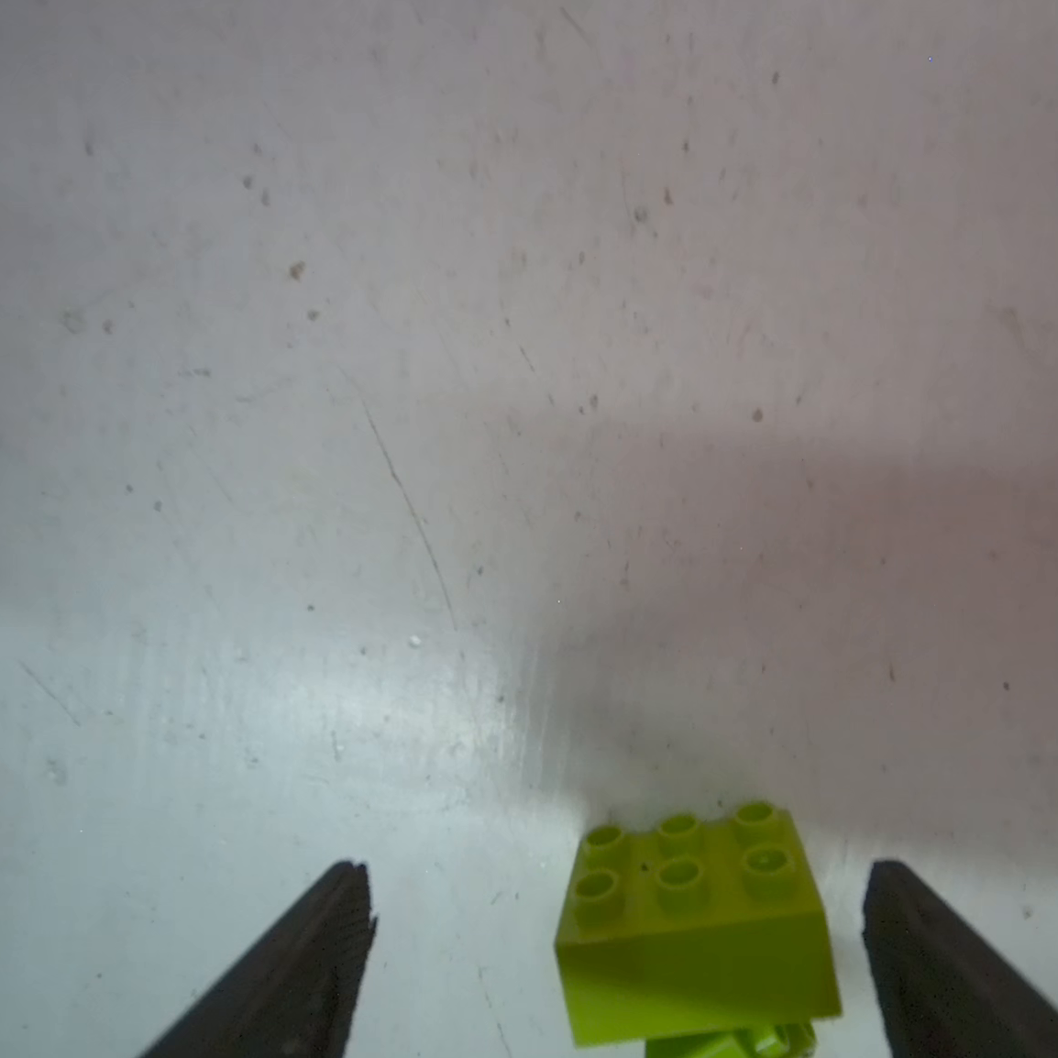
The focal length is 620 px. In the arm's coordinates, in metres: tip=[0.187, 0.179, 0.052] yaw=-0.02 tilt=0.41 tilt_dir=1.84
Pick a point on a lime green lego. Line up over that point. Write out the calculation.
Lime green lego: pixel (695, 931)
Spot straight below the gripper: (628, 770)
Offset right in the image ≈ 0.015 m
Offset up in the image ≈ -0.013 m
Image right, in the arm's axes = (cos(yaw), sin(yaw)) = (cos(-0.02), sin(-0.02)) = (1.000, -0.020)
Image up, in the arm's axes = (-sin(yaw), cos(yaw)) = (0.020, 1.000)
Move = offset right · image right + offset up · image up = 0.015 · (1.000, -0.020) + (-0.013) · (0.020, 1.000) = (0.015, -0.013) m
Target = tip + move = (0.187, 0.179) + (0.015, -0.013) = (0.202, 0.166) m
Length of the move = √(0.015² + (-0.013)²) = 0.01985 m
Lined up already (within 0.02 m)? 0.01985 < 0.02, so yes
